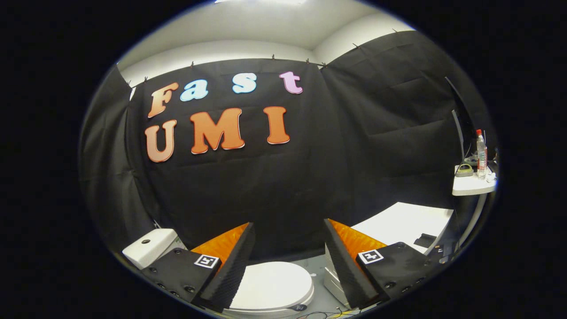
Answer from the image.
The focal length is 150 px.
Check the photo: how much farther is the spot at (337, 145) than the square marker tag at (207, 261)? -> 118.6 centimeters
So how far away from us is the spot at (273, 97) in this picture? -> 111.8 centimeters
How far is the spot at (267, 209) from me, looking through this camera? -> 104.3 centimeters
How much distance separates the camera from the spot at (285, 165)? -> 110.3 centimeters
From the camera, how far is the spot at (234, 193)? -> 96.8 centimeters
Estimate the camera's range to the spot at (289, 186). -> 110.6 centimeters
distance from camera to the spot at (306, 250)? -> 114.0 centimeters
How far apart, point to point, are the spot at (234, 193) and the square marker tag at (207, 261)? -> 97.8 centimeters
